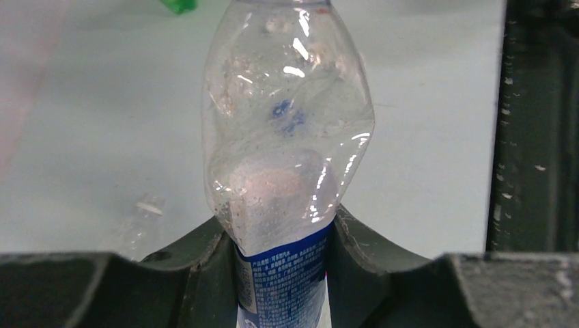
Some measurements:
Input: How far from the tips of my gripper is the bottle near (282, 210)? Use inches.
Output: 2.3
